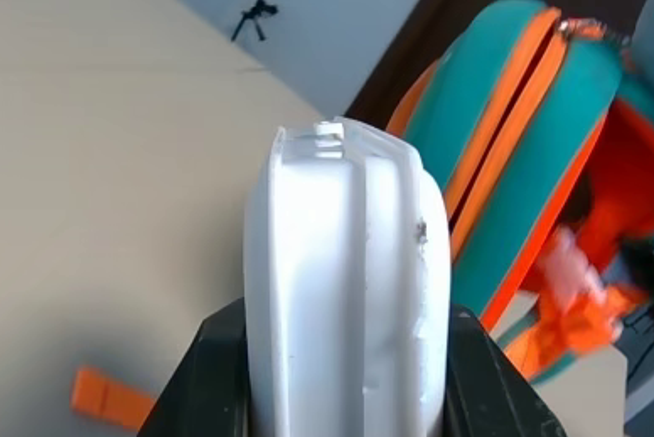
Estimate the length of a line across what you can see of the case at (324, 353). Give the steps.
Physical size ≈ 2.7 cm
Edges: (247, 357), (445, 349)
Size in pixels = sqrt((445 - 247)^2 + (357 - 349)^2) = 198 px
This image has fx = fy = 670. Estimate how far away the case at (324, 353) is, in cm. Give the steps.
Distance from the camera = focal length * physical size / size in pixels = 670 * 2.7 / 198 = 9.1 cm
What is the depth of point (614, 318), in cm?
35.1
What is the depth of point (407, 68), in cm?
237.5
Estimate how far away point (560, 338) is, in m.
0.350
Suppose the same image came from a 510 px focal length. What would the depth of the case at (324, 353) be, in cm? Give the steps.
Distance from the camera = focal length * physical size / size in pixels = 510 * 2.7 / 198 = 7.0 cm
